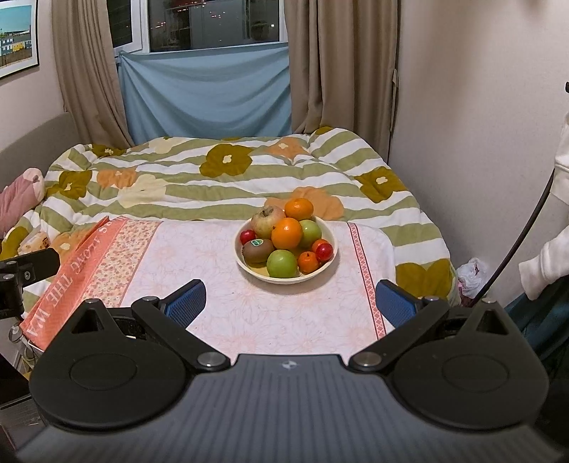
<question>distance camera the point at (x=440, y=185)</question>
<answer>Approximately 42.0 inches.</answer>
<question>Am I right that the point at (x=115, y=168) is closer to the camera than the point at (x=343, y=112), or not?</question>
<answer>Yes.</answer>
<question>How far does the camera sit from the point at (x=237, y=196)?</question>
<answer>Approximately 39.3 inches.</answer>
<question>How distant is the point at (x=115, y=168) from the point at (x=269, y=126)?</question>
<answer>Approximately 39.0 inches.</answer>
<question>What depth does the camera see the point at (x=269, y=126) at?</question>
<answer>Approximately 65.5 inches.</answer>
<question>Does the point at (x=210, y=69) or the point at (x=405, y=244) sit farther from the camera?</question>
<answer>The point at (x=210, y=69).</answer>
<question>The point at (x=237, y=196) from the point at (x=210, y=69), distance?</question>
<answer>Approximately 38.6 inches.</answer>
